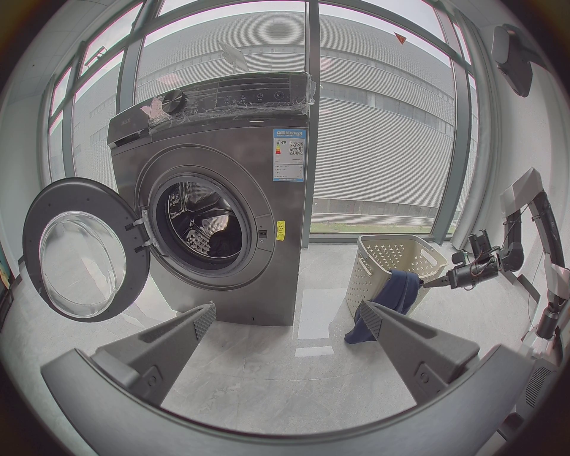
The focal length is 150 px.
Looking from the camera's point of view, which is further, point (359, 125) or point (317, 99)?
point (359, 125)

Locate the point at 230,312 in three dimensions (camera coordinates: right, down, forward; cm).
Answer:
(-21.8, 34.4, 55.6)

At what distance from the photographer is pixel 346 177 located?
42.79 inches

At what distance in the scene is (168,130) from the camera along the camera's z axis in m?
0.267

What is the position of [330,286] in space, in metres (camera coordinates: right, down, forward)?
(0.262, 0.335, 0.824)

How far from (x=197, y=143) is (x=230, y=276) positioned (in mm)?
389

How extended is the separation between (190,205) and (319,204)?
890mm

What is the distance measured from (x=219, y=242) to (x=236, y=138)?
43.9 centimetres

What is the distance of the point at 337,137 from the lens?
952mm

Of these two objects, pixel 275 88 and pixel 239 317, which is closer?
pixel 275 88

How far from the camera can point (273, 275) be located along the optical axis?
17.78 inches

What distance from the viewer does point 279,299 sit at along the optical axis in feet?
1.656

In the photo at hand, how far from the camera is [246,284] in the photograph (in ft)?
1.562

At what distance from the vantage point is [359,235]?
1.265 meters

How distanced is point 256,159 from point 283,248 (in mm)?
229

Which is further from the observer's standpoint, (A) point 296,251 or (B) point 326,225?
(B) point 326,225

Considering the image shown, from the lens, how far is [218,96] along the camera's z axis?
0.241 metres

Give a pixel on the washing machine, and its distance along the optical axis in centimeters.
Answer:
(238, 178), 33.4 centimeters
